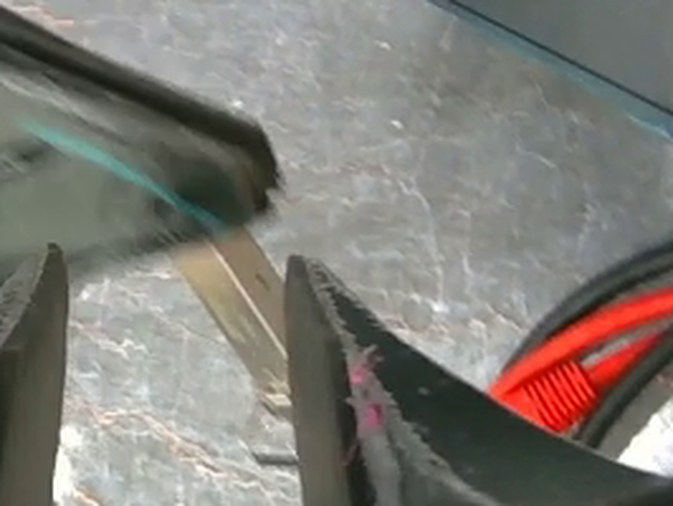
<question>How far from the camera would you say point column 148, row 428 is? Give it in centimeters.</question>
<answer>37.1 cm</answer>
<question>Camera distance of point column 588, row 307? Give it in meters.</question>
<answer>0.264 m</answer>
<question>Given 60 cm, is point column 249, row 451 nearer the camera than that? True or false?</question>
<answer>true</answer>
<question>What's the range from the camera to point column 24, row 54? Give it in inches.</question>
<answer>6.3 in</answer>
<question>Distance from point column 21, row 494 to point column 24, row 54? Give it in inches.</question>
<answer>3.2 in</answer>
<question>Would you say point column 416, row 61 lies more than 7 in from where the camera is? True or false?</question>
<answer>true</answer>
